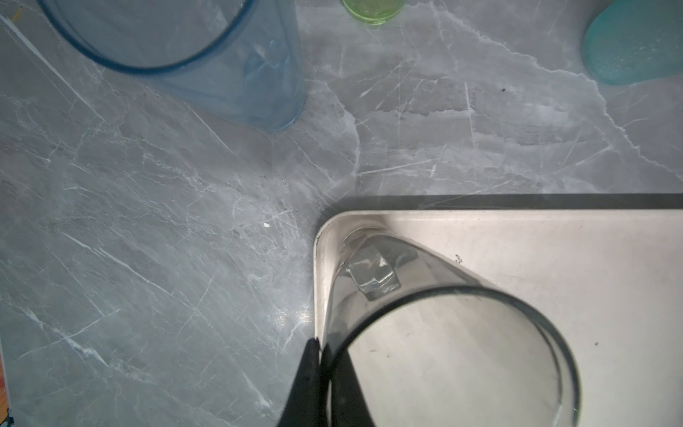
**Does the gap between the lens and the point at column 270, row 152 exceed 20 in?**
Nope.

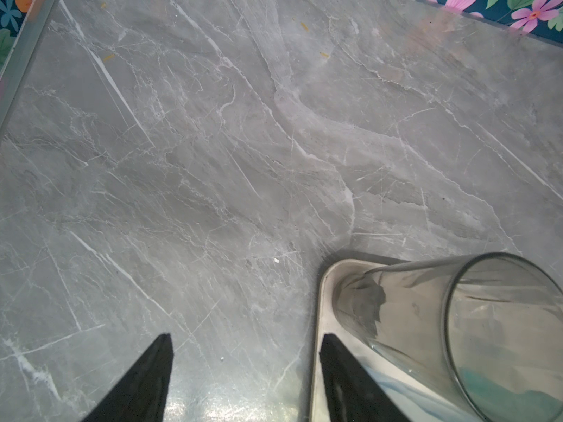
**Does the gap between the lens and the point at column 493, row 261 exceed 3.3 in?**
Yep.

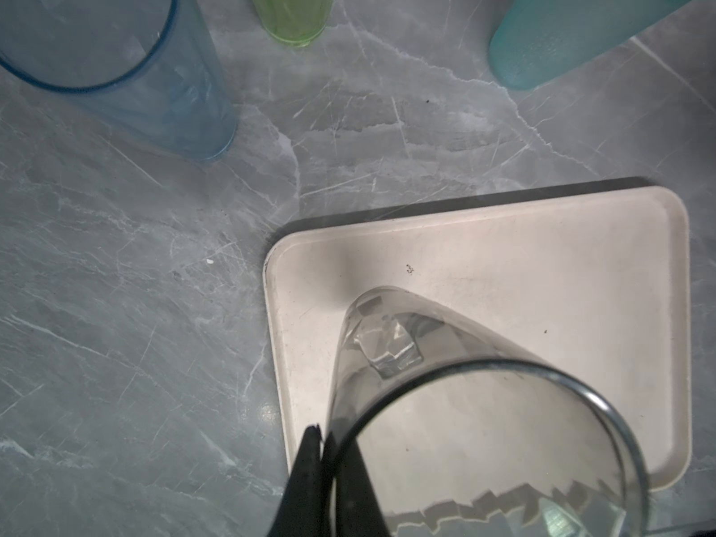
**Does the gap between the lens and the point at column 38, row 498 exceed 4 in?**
Yep.

